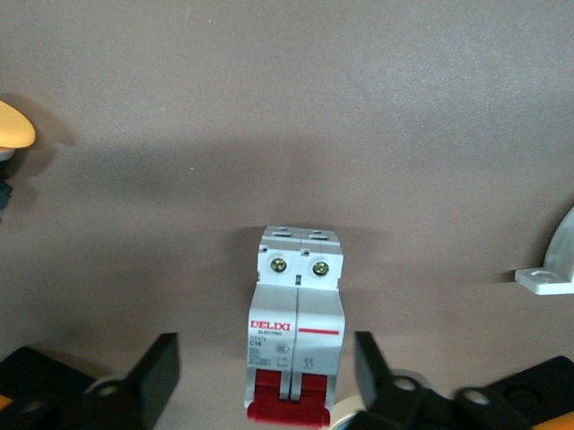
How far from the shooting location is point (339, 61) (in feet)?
0.53

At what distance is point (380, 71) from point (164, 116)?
10.6 centimetres

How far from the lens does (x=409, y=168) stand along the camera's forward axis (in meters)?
0.17

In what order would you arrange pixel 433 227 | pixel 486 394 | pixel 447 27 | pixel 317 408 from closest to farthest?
pixel 486 394 < pixel 317 408 < pixel 447 27 < pixel 433 227

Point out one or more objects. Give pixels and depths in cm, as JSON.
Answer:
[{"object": "circuit breaker", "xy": [296, 332], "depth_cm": 12.8}]

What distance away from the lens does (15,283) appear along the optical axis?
7.73 inches

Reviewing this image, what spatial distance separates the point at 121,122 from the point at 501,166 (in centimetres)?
18.9

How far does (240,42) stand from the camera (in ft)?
0.53

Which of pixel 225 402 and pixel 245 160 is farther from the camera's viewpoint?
pixel 225 402

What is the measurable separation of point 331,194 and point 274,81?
0.06 metres

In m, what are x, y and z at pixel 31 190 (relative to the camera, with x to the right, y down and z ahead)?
(-0.136, -0.014, 0.182)

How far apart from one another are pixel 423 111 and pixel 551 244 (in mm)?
96

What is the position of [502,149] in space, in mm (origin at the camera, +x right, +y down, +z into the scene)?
(104, -33, 168)

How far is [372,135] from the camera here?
0.553 feet

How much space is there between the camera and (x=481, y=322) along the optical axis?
0.630ft

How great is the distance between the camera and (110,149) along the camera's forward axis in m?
0.17

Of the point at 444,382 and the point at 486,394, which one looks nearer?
the point at 486,394

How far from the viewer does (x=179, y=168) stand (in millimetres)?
176
